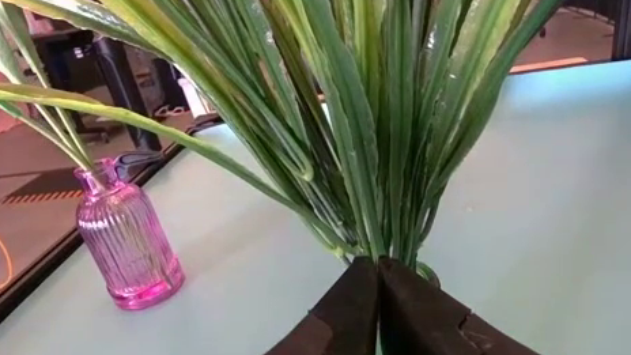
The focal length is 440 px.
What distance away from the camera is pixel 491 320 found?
29.2cm

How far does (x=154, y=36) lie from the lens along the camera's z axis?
0.332ft

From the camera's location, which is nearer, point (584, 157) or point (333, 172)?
point (333, 172)

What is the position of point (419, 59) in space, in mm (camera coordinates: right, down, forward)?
(24, -27, 103)

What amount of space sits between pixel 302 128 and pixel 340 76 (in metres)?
0.018

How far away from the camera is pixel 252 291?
1.230ft

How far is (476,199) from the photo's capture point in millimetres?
433

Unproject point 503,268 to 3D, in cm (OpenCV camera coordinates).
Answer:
(14.8, 7.2, 33.6)

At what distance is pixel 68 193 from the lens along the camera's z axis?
10.150 ft

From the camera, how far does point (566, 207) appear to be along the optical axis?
39.0 centimetres

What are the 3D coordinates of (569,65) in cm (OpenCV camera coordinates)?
(40.0, -17.6, 68.0)

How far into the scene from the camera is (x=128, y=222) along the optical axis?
1.196 ft

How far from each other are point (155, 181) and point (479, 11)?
2.009 feet

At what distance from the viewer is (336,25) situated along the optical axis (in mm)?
98

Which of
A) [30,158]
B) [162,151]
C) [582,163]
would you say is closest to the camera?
[582,163]

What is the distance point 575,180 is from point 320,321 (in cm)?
44.1

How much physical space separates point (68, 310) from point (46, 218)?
2796 millimetres

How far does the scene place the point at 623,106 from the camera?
553 mm

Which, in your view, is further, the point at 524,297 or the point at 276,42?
the point at 524,297

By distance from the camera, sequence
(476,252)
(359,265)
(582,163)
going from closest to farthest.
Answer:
(359,265) → (476,252) → (582,163)

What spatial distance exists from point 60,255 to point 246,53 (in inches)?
18.65

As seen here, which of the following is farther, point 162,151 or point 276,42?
point 162,151
